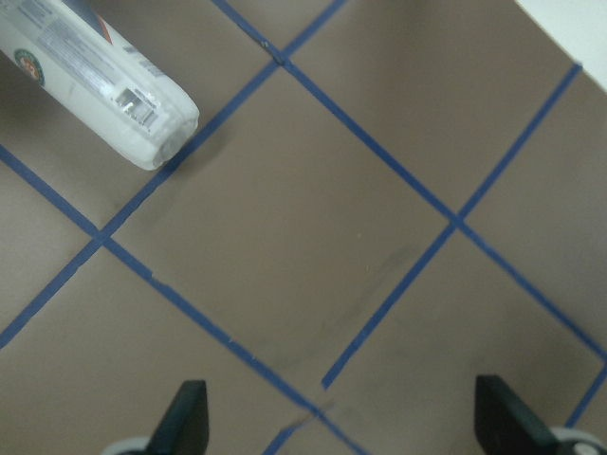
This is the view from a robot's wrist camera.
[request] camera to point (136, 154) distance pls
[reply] Around 35.3 cm.
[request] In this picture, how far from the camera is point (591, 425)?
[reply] Around 46.4 cm.
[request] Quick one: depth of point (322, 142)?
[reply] Around 43.2 cm.
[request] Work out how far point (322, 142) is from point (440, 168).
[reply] Around 12.5 cm.
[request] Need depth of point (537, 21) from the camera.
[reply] Around 48.3 cm.
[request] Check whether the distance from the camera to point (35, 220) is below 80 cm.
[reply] Yes.
